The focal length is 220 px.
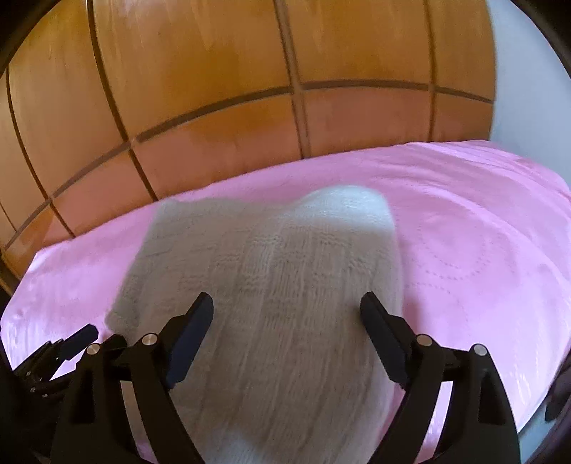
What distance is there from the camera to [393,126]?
43.6 centimetres

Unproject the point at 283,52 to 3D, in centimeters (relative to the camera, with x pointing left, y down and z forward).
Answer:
(-0.3, -34.5, 29.5)

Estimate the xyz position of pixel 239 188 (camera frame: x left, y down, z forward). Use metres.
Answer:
(0.081, -0.096, 0.401)

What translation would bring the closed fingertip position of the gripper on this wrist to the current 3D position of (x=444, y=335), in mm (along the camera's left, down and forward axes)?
(-132, 43, 2)

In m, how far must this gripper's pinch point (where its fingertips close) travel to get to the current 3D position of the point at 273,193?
0.27

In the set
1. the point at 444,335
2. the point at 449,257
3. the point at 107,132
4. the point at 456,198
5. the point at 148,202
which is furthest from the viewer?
the point at 148,202

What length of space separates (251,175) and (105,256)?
1.128 feet

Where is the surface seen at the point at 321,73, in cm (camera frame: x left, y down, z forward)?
(-7.7, -32.6, 33.5)

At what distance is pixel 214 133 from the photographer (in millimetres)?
392

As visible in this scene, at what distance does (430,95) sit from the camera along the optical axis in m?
0.37

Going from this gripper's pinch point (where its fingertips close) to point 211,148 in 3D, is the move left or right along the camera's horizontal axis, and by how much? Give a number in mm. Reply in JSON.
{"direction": "left", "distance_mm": 149}

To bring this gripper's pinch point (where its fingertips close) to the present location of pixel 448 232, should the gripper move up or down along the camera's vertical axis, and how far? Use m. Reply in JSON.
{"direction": "up", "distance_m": 0.045}

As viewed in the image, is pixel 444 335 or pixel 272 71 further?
pixel 272 71

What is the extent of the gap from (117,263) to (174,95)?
0.32 meters

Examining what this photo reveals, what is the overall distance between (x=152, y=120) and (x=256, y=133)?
0.22 metres

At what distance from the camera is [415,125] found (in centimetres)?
43.5

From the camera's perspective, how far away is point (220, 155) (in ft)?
1.40

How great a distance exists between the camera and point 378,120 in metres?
0.42

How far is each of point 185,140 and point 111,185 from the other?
230 millimetres

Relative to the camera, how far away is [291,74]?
1.084 feet

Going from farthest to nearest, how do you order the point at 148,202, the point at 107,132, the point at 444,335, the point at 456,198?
the point at 148,202 → the point at 107,132 → the point at 456,198 → the point at 444,335

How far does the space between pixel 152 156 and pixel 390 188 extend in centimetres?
46.9

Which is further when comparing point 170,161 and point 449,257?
point 170,161

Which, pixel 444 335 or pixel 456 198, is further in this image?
pixel 456 198

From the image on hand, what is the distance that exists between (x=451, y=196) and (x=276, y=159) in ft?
1.16

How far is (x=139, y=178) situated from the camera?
0.41 meters

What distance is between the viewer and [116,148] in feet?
1.15
